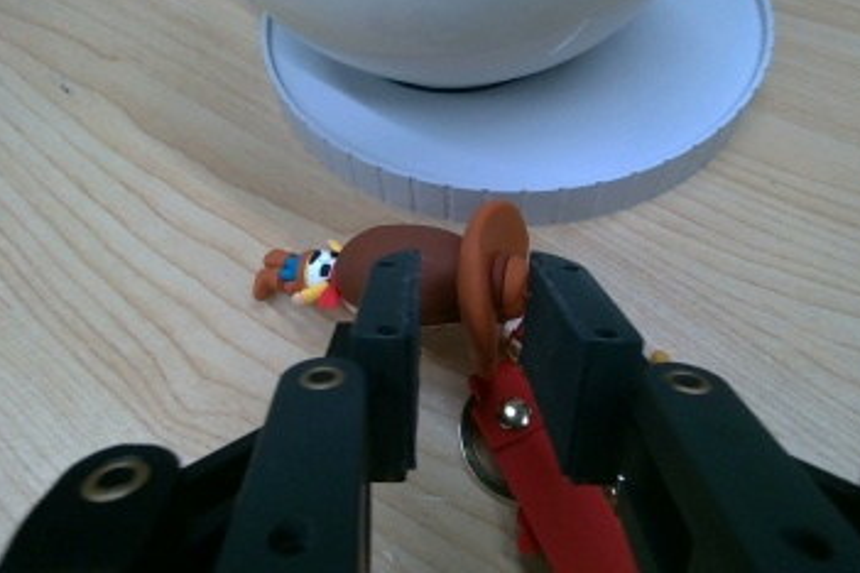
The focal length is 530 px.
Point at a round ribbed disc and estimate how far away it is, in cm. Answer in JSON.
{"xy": [596, 143], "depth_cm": 14.7}
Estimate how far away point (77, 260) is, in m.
0.156
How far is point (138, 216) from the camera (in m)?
0.162
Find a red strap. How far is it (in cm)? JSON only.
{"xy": [537, 473], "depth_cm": 11.2}
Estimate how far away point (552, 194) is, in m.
0.142
